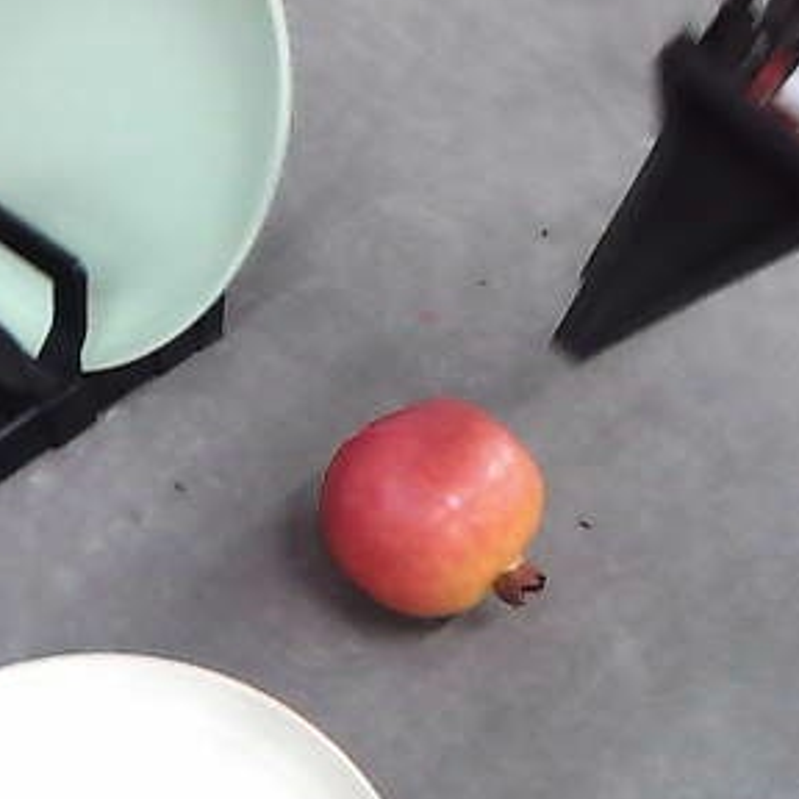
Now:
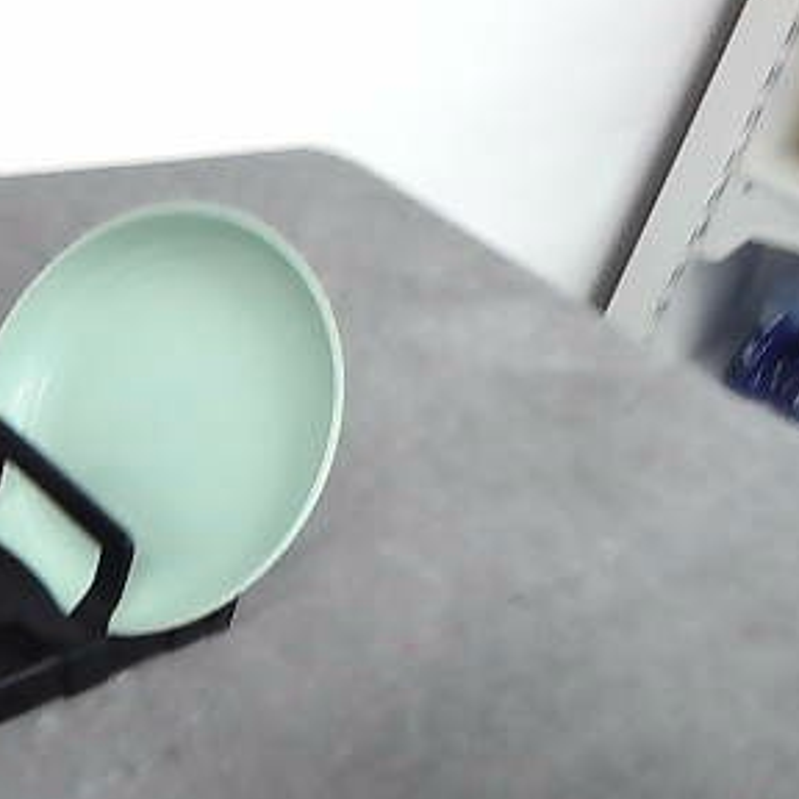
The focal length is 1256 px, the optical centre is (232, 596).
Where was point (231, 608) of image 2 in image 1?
[218, 312]
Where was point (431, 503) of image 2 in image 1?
[435, 137]
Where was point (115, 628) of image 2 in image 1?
[90, 364]
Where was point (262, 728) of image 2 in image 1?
[271, 440]
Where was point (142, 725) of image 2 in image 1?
[141, 462]
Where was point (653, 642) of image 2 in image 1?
hidden
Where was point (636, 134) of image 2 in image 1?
out of view
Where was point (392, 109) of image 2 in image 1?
out of view
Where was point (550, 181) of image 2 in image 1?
out of view
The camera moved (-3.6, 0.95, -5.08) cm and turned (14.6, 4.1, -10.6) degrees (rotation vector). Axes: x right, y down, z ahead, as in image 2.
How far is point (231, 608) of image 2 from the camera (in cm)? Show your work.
In image 1: (218, 312)
Lens distortion: small
Without the rotation = (218, 312) rotated by (-14.6, -4.1, 10.6) degrees = (152, 629)
Shift in x = 152 - 231 = -79 px
Pixels from centre = 152 - 232 = -80 px
Depth = (focal length * move right - pixels from centre * move ahead) / shift = (1256 * (-3.6) - (-80) * (-5.08)) / (-79) = (-4521.6 - 406.4) / (-79) = -4928 / (-79) = 62.4 cm
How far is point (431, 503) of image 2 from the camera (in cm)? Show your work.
In image 1: (435, 137)
Lens distortion: small
Without the rotation = (435, 137) rotated by (-14.6, -4.1, 10.6) degrees = (383, 510)
Shift in x = 383 - 431 = -48 px
Pixels from centre = 383 - 232 = 151 px
Depth = (focal length * move right - pixels from centre * move ahead) / shift = (1256 * (-3.6) - 151 * (-5.08)) / (-48) = (-4521.6 - (-767.08)) / (-48) = -3754.52 / (-48) = 78.2 cm
